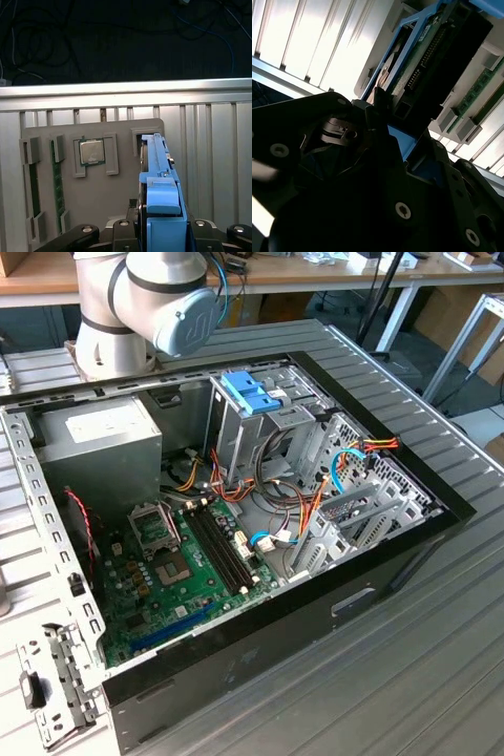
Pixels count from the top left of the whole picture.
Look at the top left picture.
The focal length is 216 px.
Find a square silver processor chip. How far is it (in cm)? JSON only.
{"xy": [92, 152], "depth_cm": 31.0}
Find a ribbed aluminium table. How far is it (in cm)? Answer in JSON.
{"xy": [244, 154], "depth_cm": 33.6}
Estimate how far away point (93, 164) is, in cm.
31.1
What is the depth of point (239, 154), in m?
0.335
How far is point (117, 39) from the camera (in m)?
1.151
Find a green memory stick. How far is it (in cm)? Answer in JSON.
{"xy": [57, 178], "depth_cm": 30.1}
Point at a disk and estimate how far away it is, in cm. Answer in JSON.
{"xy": [157, 159], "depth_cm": 17.0}
